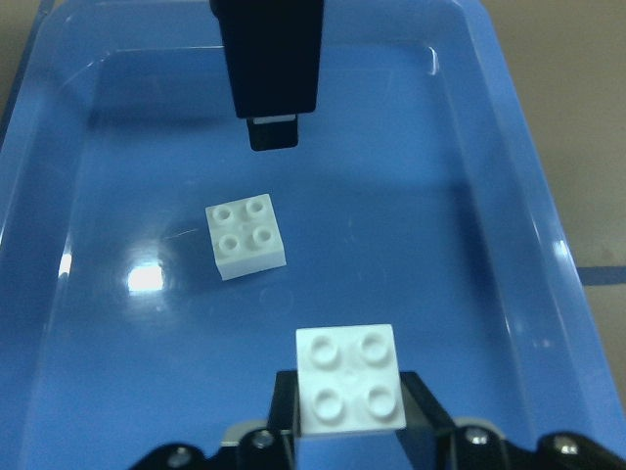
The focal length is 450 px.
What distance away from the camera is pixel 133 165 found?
25.6cm

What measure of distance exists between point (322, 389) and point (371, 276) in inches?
3.90

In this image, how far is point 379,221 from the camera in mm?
243

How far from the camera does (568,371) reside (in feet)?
0.601

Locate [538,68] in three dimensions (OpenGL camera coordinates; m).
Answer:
(0.147, 0.110, -0.297)

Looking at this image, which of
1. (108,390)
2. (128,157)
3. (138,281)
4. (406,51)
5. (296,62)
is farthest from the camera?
(406,51)

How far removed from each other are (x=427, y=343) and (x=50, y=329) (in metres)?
0.179

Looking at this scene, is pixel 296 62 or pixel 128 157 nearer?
pixel 296 62

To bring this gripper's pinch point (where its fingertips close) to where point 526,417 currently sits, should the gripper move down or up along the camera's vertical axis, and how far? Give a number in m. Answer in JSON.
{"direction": "down", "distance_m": 0.022}

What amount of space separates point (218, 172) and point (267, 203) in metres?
0.049

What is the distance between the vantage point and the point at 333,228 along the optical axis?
0.788 ft

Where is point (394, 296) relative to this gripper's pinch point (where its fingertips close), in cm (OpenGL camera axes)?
(2.8, 2.8, -6.4)

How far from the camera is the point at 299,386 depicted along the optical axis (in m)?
0.138

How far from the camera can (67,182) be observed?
246mm

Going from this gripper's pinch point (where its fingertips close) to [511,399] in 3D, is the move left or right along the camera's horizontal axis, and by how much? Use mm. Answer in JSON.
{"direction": "right", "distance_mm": 76}

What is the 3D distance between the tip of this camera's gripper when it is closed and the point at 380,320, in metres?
0.064

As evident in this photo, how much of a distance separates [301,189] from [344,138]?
43 mm

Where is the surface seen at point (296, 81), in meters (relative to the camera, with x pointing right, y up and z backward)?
(-0.006, 0.050, -0.148)

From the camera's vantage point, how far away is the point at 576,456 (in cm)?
10.1

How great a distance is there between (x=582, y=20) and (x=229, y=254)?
0.299 meters

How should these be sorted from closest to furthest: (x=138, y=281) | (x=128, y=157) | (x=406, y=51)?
(x=138, y=281) < (x=128, y=157) < (x=406, y=51)

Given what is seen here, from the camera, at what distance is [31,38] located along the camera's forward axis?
30.0cm

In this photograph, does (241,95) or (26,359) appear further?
(26,359)

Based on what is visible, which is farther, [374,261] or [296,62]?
[374,261]

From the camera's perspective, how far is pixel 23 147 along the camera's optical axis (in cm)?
22.7

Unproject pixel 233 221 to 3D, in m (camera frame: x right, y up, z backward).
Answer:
(-0.039, 0.007, -0.218)

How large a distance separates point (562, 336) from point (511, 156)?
8.9 cm
